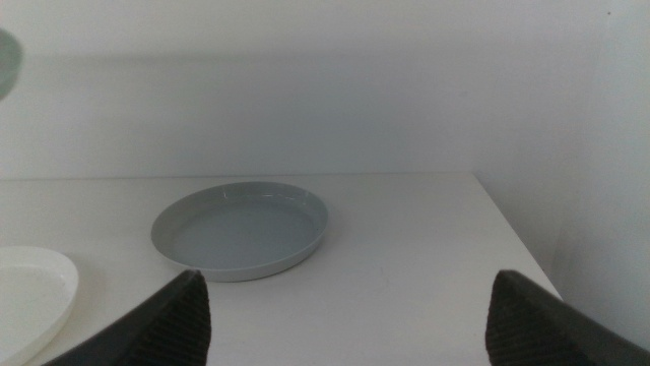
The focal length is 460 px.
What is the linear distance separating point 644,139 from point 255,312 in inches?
17.35

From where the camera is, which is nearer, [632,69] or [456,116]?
[632,69]

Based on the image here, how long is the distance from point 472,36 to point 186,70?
36.3 centimetres

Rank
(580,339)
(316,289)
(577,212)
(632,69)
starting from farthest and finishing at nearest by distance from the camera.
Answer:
1. (577,212)
2. (632,69)
3. (316,289)
4. (580,339)

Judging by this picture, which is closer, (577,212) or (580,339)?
(580,339)

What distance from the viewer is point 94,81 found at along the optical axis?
59.0 cm

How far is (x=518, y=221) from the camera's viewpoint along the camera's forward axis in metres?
0.692

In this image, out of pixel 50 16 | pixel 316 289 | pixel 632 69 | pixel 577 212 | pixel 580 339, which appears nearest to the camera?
pixel 580 339

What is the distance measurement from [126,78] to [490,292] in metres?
0.494

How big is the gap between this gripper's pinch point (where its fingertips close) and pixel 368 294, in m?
0.298

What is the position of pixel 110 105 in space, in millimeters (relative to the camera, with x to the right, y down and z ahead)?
(-272, -105, 604)

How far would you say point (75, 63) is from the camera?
58.0cm

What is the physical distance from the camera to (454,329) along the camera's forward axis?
36.6 cm

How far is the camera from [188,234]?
0.503 meters

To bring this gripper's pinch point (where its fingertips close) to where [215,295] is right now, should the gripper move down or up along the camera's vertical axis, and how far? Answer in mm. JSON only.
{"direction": "down", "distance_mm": 66}

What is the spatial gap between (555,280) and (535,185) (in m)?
0.148

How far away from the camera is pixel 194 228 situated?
51.5cm

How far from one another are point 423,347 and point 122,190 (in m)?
0.449

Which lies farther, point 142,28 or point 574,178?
point 574,178

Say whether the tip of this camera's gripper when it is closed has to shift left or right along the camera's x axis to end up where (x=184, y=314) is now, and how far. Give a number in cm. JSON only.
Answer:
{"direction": "left", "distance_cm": 3.7}

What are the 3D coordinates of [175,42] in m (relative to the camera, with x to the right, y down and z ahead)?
(-0.177, -0.177, 0.571)

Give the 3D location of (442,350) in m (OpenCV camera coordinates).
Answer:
(0.093, 0.124, 0.346)

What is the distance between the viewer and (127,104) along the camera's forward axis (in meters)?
0.604

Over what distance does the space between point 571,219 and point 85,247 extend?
618 millimetres

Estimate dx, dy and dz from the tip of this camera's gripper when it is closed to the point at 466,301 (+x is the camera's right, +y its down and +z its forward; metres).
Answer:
(0.121, 0.068, 0.279)

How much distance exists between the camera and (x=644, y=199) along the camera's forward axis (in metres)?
0.486

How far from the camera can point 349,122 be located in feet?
2.032
